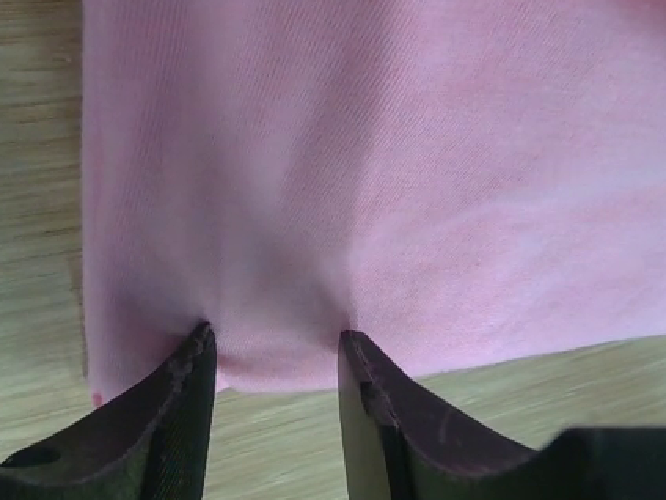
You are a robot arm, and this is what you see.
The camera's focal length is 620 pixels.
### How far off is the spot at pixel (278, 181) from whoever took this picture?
About 4.9 in.

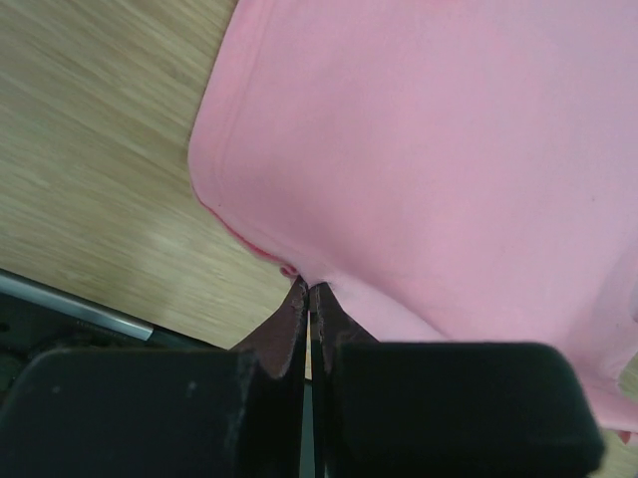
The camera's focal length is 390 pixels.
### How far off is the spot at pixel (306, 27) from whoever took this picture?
About 9.8 in.

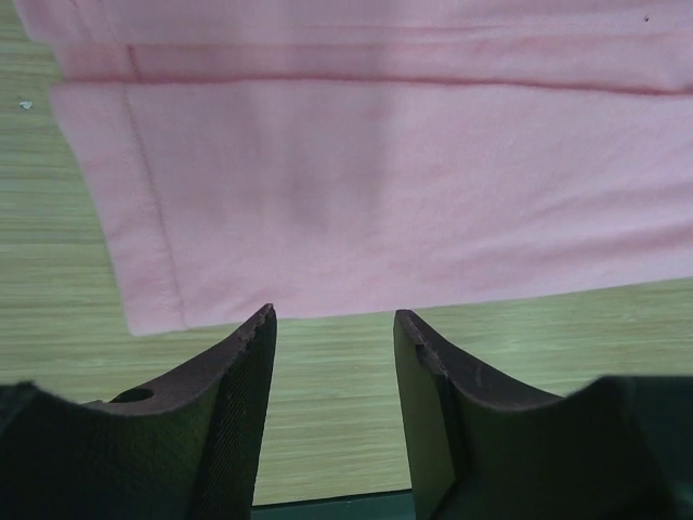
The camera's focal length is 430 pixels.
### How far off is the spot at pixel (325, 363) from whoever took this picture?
About 9.5 in.

